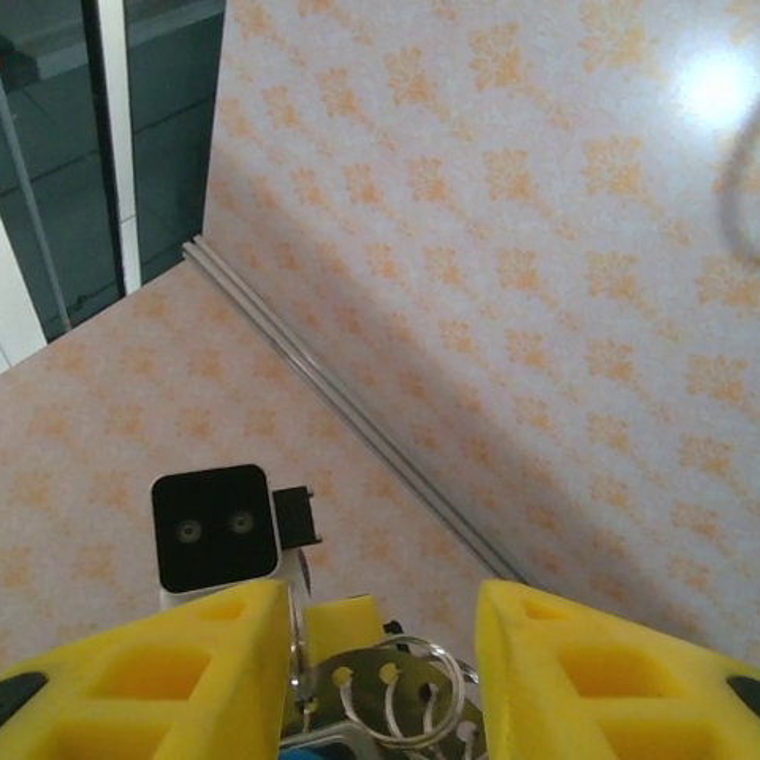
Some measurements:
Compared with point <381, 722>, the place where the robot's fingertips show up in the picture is higher.
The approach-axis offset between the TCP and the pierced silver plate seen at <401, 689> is 9 mm.
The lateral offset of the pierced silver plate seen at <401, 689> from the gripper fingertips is 3 mm right.
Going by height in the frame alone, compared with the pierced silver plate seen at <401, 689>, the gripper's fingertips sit higher.
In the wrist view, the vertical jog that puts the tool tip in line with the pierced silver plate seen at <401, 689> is 31 mm down.
